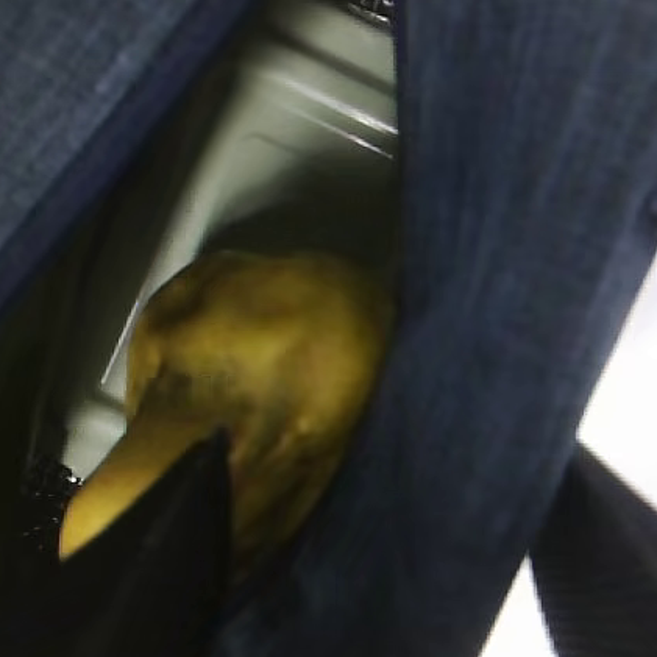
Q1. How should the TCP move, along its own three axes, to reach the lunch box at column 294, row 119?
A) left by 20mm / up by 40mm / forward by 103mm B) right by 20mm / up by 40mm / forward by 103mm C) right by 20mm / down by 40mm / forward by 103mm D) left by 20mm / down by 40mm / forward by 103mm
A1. A

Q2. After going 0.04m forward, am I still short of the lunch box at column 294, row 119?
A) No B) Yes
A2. B

